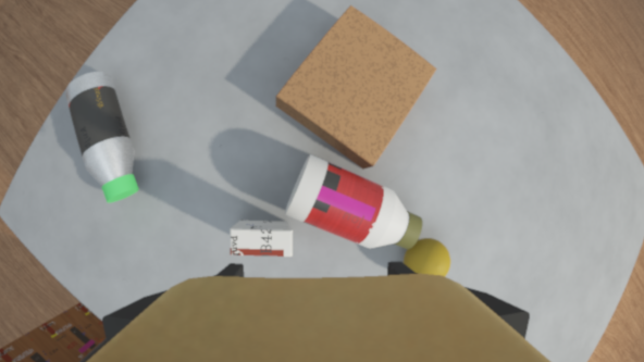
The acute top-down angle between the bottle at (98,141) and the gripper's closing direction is 67°.
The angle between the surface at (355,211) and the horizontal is 8°.
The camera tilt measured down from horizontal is 81°.
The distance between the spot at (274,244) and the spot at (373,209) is 80 mm.
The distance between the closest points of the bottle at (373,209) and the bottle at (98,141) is 125 mm.
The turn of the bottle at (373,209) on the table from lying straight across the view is 22°.
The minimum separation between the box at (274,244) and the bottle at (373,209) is 6 mm.
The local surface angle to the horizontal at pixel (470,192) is 0°.
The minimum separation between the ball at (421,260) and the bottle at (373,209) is 5 mm.
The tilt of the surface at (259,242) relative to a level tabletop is 0°.
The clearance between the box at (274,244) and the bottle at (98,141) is 90 mm.
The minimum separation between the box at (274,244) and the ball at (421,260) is 103 mm.
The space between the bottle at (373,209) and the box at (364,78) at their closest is 11 mm.
